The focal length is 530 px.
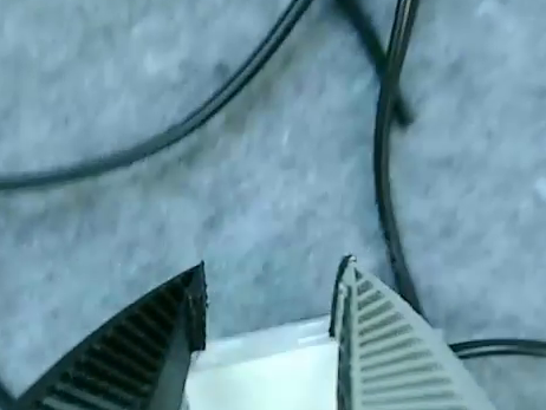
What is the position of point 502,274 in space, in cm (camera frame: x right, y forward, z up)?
(5.6, 13.6, -1.7)

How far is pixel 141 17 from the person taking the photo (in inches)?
4.67

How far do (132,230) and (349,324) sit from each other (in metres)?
0.061

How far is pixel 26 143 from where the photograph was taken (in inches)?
5.05

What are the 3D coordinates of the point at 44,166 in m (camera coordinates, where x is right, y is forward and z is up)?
(-0.057, 0.130, 0.010)

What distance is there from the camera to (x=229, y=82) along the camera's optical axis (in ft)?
0.389

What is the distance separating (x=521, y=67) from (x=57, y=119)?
10.6 centimetres

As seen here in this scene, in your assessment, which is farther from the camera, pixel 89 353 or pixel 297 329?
pixel 297 329

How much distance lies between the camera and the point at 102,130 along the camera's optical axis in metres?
0.127

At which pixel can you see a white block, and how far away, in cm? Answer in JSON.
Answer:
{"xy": [264, 379], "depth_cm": 13.2}

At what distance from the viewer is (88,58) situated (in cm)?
12.2

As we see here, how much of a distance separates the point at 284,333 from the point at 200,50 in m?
0.073

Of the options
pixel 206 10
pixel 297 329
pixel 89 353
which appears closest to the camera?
pixel 89 353

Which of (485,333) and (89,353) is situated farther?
(485,333)

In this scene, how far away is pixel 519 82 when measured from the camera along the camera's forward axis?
0.399ft

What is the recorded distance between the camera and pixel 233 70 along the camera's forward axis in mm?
122

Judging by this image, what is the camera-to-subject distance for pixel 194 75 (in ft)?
0.401

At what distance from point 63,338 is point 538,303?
0.411 feet
